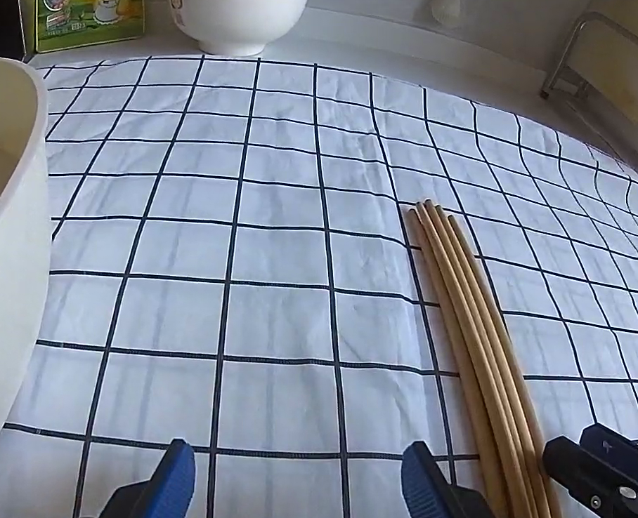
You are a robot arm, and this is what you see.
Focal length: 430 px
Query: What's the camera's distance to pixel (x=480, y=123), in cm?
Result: 35cm
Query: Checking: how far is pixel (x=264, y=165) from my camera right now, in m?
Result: 0.26m
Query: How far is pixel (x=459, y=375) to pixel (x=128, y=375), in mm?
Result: 142mm
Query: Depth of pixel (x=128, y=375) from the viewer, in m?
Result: 0.15m
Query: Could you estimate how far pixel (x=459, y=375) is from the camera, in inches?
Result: 7in
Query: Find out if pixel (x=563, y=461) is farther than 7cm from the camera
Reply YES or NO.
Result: YES
